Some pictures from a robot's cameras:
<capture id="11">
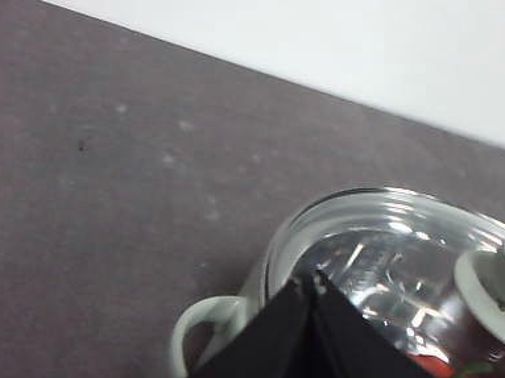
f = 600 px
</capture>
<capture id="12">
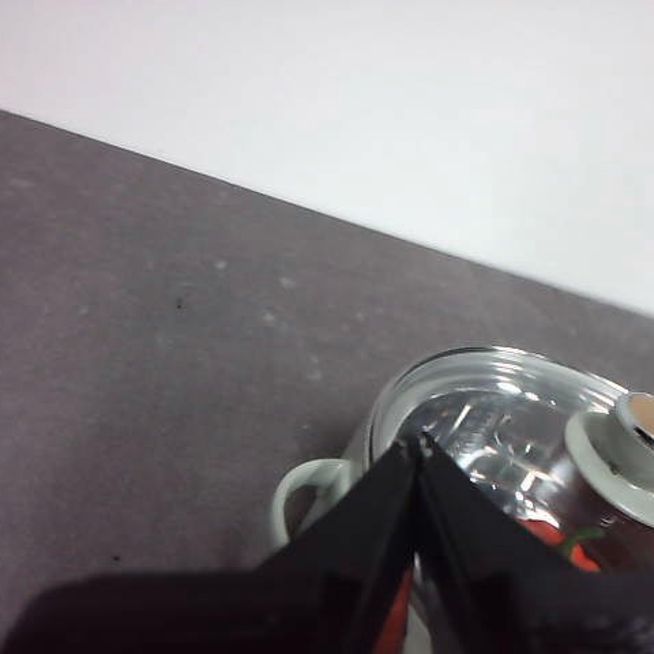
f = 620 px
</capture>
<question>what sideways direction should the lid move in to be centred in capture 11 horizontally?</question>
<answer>Left</answer>
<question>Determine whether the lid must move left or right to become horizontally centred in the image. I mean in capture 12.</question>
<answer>Left</answer>
